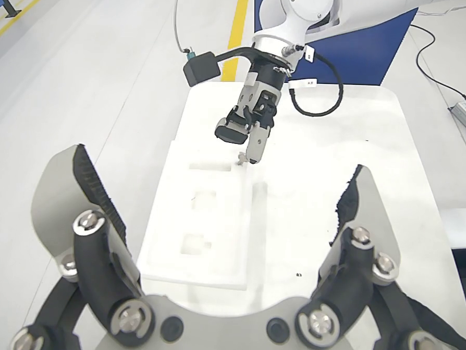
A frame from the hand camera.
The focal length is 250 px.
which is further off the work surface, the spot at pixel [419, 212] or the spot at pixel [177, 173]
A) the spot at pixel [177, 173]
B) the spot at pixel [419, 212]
A)
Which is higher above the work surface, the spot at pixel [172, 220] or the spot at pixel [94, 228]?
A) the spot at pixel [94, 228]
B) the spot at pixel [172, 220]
A)
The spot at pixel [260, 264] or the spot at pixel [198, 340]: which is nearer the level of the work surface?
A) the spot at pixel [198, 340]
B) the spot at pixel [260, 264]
B)
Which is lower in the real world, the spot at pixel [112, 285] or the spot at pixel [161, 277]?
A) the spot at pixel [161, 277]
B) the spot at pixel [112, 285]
A)
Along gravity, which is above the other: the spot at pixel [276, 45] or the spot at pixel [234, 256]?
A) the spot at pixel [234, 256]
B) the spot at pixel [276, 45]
B)
